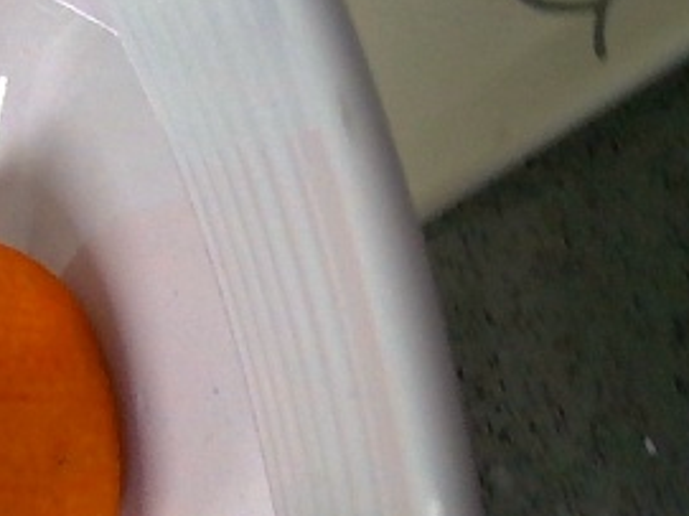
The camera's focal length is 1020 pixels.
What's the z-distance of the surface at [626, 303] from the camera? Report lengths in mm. about 184 millimetres
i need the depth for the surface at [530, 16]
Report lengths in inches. about 7.4 inches
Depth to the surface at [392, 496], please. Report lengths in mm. about 62 millimetres
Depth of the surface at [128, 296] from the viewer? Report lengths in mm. about 153 millimetres
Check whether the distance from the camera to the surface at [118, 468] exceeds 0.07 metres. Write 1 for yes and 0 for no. 1
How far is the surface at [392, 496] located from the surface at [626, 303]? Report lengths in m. about 0.131 metres
